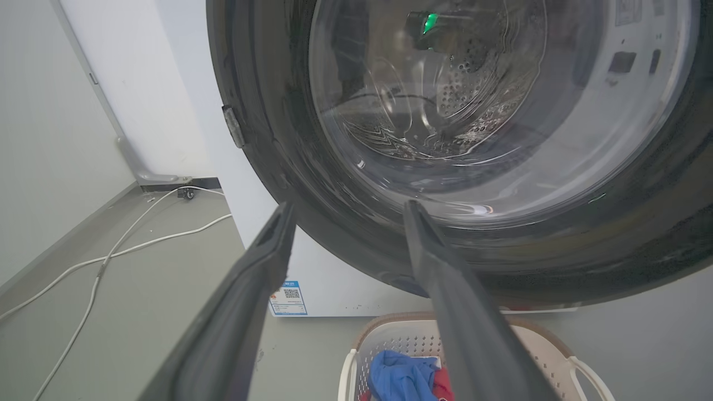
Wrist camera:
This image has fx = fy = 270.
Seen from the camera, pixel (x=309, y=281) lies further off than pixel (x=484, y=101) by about 5.5 inches.
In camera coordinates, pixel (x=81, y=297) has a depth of 27.3 inches.
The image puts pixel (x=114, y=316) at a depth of 25.2 inches.
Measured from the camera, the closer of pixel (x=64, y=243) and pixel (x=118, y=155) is pixel (x=64, y=243).
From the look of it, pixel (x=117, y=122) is 37.7 inches from the camera.
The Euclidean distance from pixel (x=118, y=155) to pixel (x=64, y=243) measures 13.8 inches.
